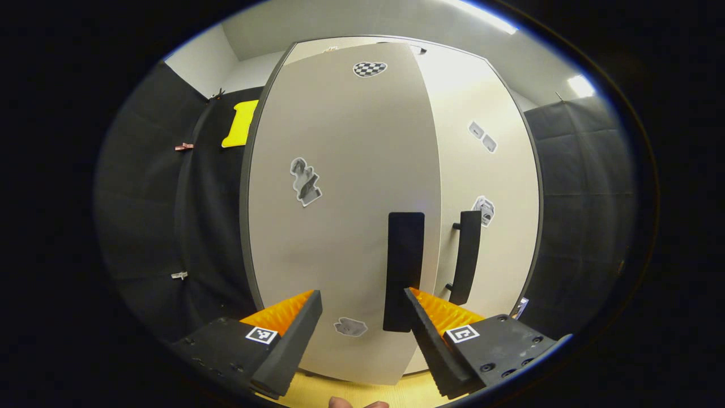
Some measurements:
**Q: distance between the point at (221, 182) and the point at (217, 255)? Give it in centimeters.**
Best guess: 41.7 cm.

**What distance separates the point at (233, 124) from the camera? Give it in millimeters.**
682 mm, roughly.

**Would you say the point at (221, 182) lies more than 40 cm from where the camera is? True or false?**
true

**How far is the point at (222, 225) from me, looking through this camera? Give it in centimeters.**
About 68.5 cm from the camera.

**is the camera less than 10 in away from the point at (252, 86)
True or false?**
false

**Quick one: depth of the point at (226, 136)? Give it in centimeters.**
The camera is 67.6 cm from the point at (226, 136).

